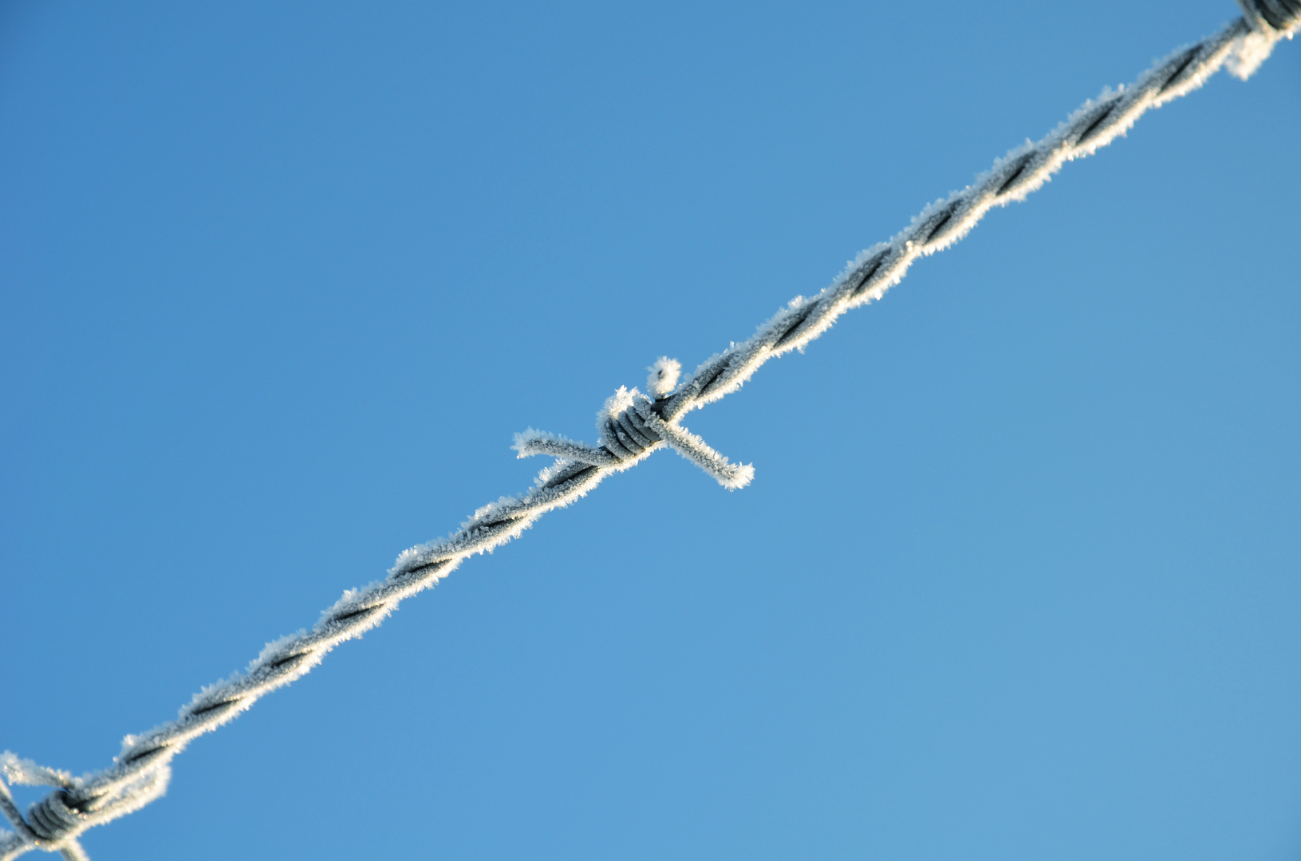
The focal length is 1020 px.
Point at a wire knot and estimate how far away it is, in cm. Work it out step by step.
Position in the image: (636, 440)
Opposite edges: (517, 434), (754, 469)
Apparent span = sqrt((754 - 517)**2 + (469 - 434)**2) = 240 px
Actual span ~ 3.3 cm
Distance from the camera = focal length * actual span / apparent span = 1020 * 3.3 / 240 = 14.0 cm
